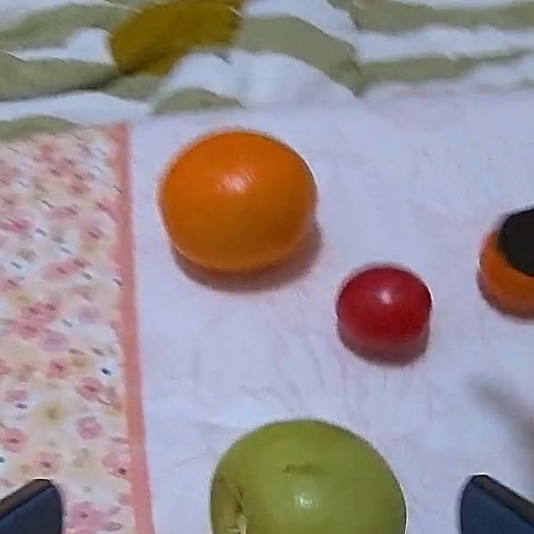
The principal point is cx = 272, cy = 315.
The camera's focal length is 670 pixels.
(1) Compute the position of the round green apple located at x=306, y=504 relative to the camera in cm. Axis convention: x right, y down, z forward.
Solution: [1.1, 4.0, 15.5]
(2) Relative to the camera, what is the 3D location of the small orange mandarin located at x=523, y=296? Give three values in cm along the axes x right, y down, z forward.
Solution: [9.5, -1.5, 23.0]
